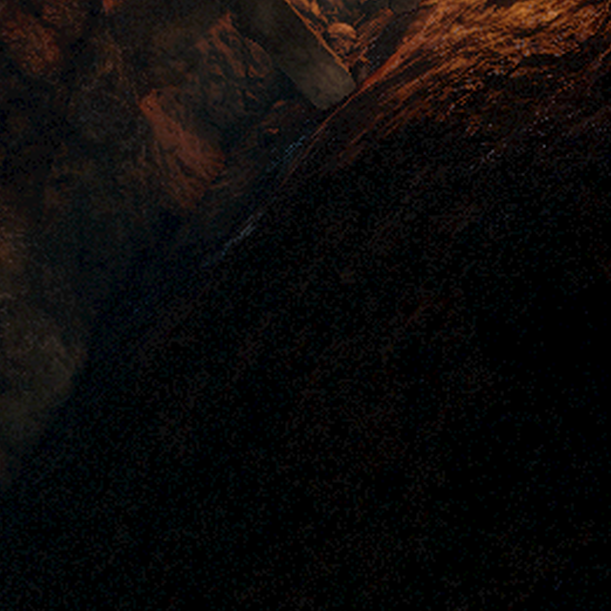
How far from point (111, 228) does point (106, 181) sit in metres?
0.28

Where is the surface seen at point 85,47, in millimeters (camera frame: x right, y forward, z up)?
(-1293, 4699, 1577)

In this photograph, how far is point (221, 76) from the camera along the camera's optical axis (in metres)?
5.56

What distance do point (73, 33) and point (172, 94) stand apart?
900 millimetres

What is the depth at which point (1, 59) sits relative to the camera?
14.1 ft

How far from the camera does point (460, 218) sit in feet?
7.37

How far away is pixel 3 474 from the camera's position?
3694mm

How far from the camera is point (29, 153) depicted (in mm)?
4510

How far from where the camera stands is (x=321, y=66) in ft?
15.5

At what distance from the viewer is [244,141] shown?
5.58 m

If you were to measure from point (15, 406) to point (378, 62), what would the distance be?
2.94 m

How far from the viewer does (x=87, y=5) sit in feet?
15.4

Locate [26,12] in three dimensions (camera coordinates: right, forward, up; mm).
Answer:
(-1525, 4406, 1663)

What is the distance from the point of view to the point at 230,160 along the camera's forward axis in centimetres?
552

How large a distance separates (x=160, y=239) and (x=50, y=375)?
1.15 m

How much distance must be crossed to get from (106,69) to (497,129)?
3068 mm

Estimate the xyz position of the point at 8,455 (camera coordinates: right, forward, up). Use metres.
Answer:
(-1.30, 3.77, -0.65)
